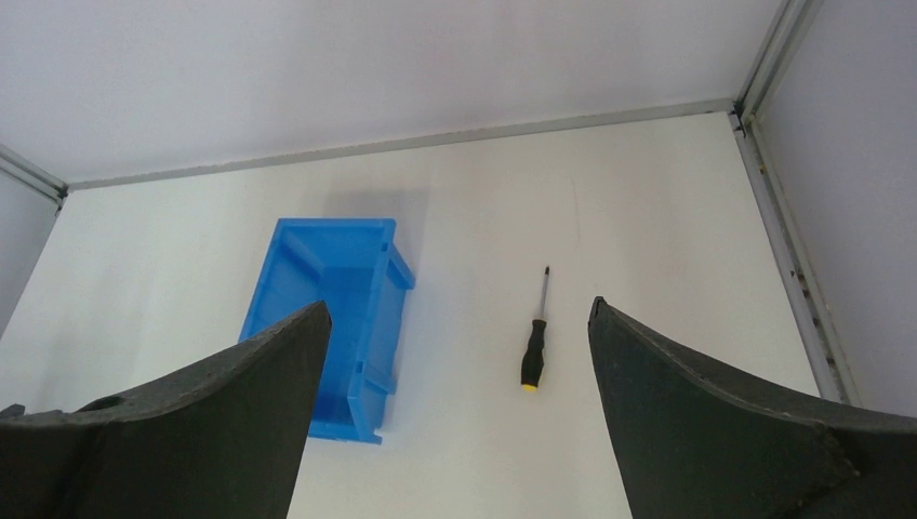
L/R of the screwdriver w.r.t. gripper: right
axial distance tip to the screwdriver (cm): 16.1
